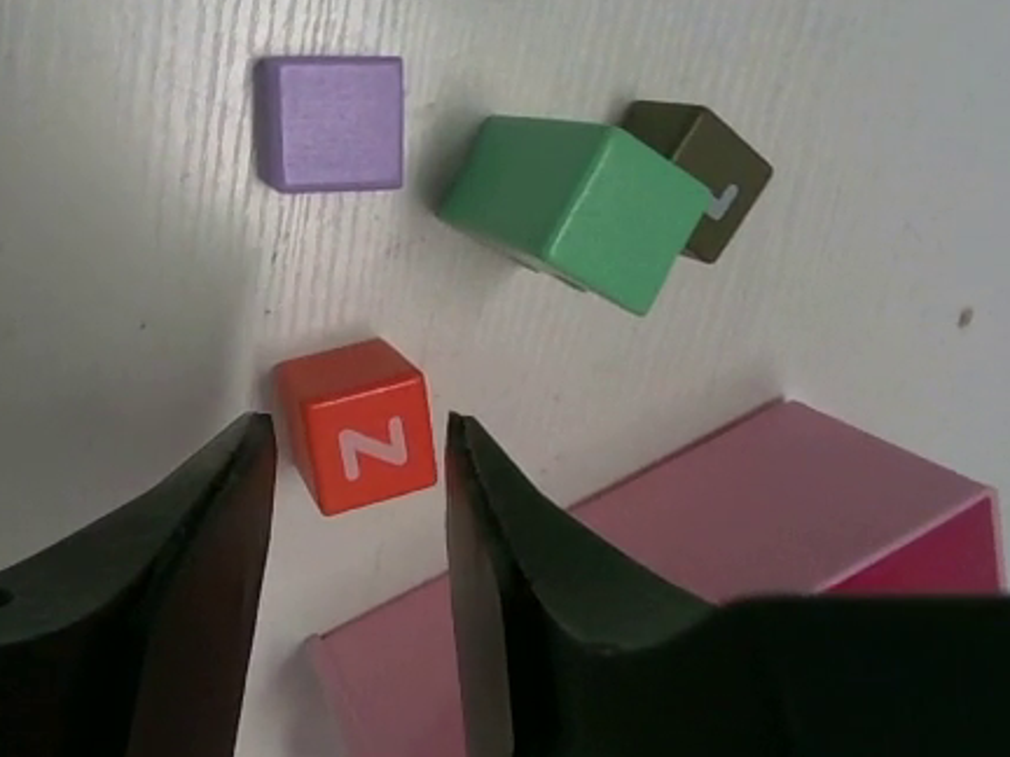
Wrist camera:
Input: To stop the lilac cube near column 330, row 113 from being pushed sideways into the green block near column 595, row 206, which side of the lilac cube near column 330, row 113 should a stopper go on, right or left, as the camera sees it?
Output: right
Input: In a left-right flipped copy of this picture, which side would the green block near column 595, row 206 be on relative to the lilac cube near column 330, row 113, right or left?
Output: left
